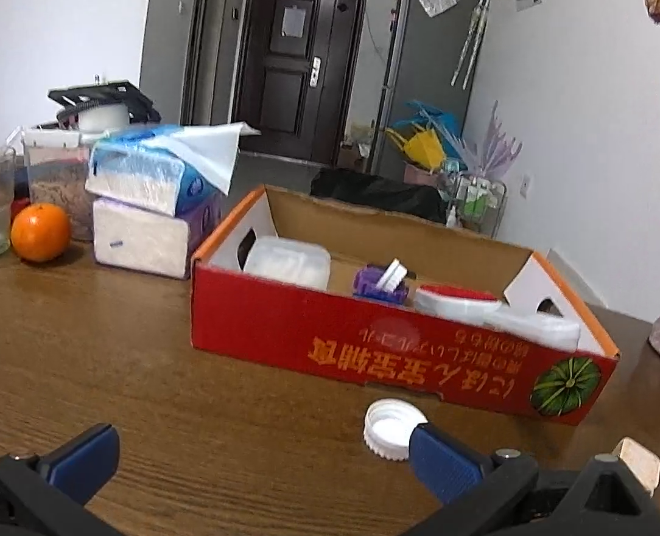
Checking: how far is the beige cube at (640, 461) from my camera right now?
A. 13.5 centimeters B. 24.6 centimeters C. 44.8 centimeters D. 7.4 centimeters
B. 24.6 centimeters

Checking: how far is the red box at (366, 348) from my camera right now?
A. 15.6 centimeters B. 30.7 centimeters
B. 30.7 centimeters

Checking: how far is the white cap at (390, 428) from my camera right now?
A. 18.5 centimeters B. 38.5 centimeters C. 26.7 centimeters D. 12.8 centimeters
C. 26.7 centimeters

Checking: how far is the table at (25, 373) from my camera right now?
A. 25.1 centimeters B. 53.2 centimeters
A. 25.1 centimeters

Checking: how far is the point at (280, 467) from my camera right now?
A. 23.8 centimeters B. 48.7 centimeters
A. 23.8 centimeters

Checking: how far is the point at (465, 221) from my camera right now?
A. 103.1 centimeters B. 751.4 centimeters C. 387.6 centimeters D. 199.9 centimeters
D. 199.9 centimeters

